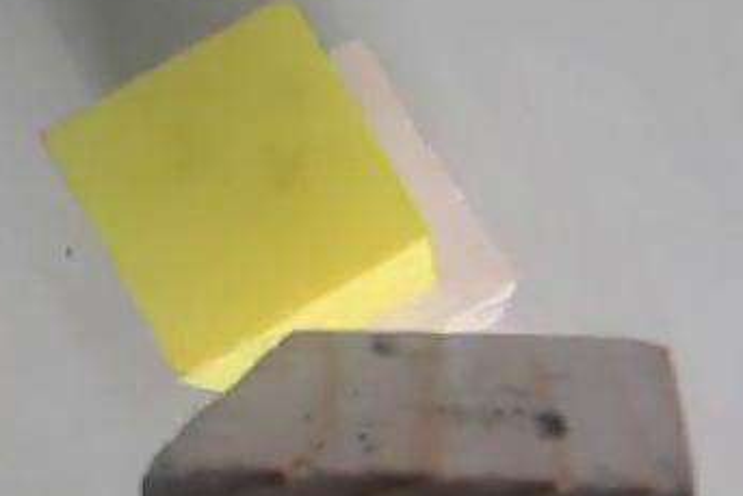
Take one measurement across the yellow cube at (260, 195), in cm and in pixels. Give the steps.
Actual span ≈ 5.9 cm
Edge pixels: (121, 274), (370, 133)
Span in the image = sqrt((370 - 121)^2 + (274 - 133)^2) = 286 px
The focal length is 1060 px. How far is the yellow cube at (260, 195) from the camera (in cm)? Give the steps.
Depth = focal length * actual span / span in the image = 1060 * 5.9 / 286 = 21.9 cm
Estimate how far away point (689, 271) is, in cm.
36.2
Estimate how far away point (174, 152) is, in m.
0.223
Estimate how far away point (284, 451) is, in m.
0.094
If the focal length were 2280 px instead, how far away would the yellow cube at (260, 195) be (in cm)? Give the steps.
Depth = focal length * actual span / span in the image = 2280 * 5.9 / 286 = 47.0 cm
